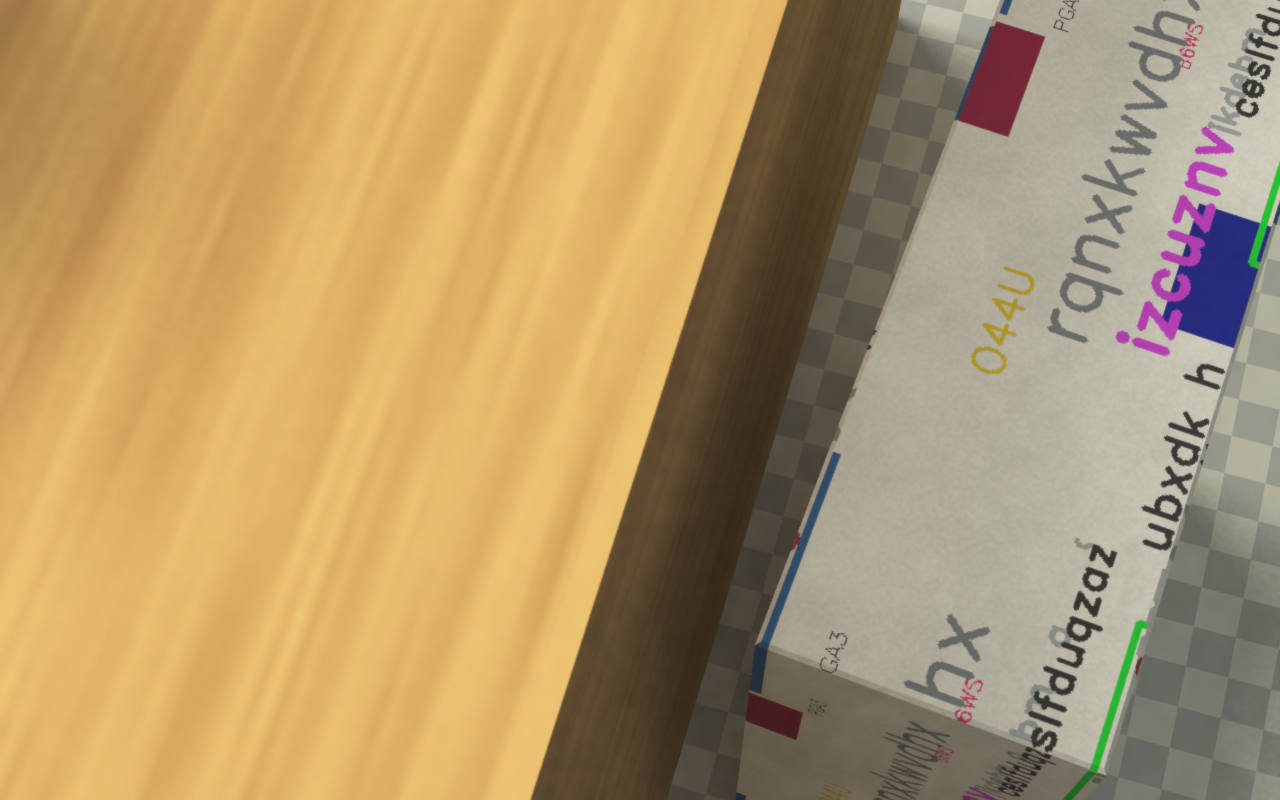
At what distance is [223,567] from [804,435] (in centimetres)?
32.1

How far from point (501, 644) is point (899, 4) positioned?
15.07 inches

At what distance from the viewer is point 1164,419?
35.4 cm

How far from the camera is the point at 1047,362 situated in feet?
1.18

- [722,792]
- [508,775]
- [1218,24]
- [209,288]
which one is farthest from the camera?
[722,792]

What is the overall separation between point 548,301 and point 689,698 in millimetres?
250

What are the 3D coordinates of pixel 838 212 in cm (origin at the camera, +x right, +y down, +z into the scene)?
(5.7, -5.4, 59.6)

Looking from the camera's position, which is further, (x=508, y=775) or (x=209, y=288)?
(x=209, y=288)

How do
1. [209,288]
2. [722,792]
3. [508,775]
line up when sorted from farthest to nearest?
[722,792], [209,288], [508,775]

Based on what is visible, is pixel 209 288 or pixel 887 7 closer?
pixel 209 288

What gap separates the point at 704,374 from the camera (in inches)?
13.53

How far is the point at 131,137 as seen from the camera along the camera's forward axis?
1.011ft

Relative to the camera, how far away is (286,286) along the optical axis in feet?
0.98

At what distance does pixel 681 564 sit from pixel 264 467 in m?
0.13

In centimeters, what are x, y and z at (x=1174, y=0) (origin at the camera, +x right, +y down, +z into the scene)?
(10.0, -7.5, 38.6)

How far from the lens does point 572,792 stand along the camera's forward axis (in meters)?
0.32

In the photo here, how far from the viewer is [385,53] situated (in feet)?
1.03

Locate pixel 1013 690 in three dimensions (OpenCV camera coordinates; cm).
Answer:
(6.1, 4.7, 33.7)

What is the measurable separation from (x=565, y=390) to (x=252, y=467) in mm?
45

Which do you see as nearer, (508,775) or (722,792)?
(508,775)

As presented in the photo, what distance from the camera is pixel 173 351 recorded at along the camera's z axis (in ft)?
0.97

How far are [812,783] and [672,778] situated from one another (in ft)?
0.43

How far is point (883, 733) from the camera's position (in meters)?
0.36
